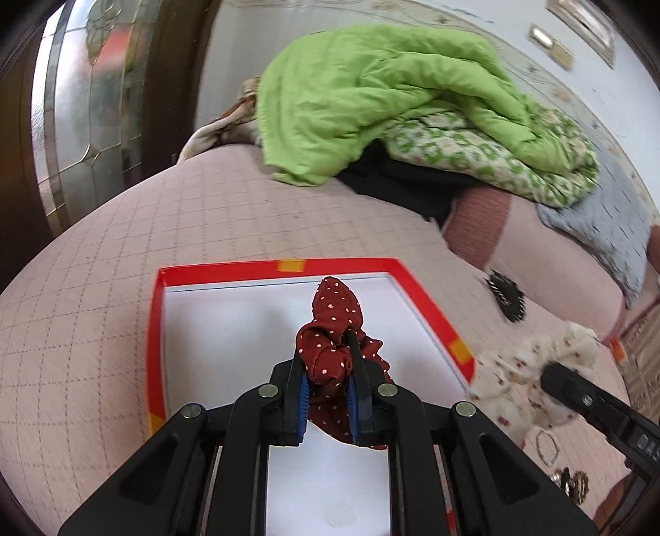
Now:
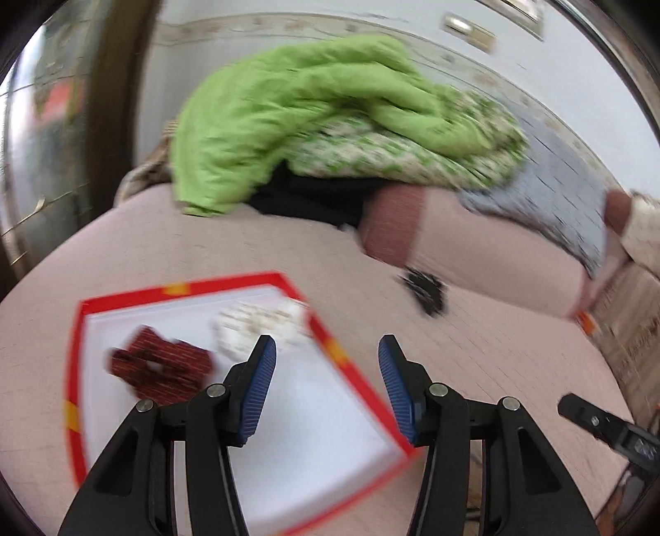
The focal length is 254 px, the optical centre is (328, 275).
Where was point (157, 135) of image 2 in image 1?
[223, 95]
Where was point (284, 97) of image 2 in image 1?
[388, 77]
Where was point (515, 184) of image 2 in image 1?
[584, 206]
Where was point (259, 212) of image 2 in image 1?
[351, 190]
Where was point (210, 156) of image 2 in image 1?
[309, 122]
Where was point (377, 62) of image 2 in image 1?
[474, 61]
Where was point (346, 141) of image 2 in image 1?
[444, 134]
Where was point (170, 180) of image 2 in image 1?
[249, 142]
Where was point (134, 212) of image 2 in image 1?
[207, 171]
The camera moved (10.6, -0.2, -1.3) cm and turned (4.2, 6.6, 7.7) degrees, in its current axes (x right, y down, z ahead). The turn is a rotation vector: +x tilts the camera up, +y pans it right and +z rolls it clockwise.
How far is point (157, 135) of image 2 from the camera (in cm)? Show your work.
Same point in image 1: (223, 95)
Lens distortion: too large to triangulate
Depth by eye: about 69.9 cm
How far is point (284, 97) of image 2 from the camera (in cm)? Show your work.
Same point in image 1: (388, 77)
Lens distortion: too large to triangulate
Depth by eye: about 41.8 cm
